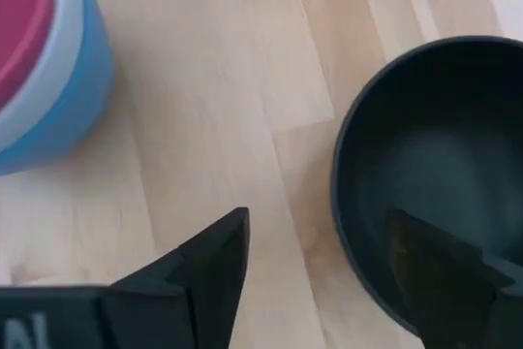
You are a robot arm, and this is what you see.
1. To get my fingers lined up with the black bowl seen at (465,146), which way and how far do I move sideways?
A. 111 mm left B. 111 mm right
B
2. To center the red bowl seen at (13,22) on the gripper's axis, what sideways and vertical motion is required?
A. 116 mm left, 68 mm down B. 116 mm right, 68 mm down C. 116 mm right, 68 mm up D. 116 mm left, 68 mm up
D
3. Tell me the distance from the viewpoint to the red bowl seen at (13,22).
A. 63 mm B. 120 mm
B
